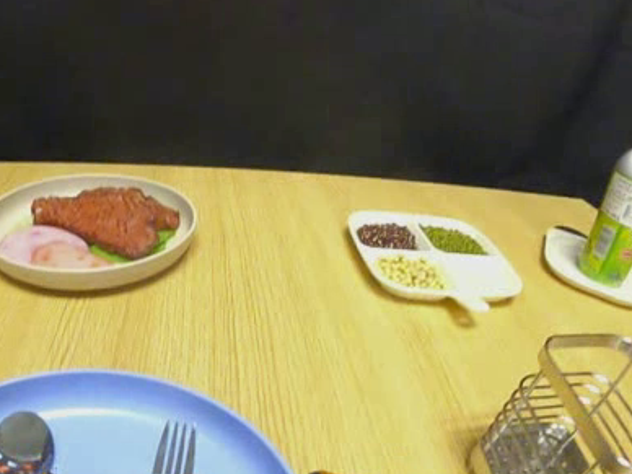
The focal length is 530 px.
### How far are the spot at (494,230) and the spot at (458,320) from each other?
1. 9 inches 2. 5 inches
1.

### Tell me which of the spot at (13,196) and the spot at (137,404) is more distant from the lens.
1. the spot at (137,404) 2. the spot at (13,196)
2.

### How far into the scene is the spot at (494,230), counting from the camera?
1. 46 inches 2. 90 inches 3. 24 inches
3.

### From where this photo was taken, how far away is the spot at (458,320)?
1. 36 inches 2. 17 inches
2.

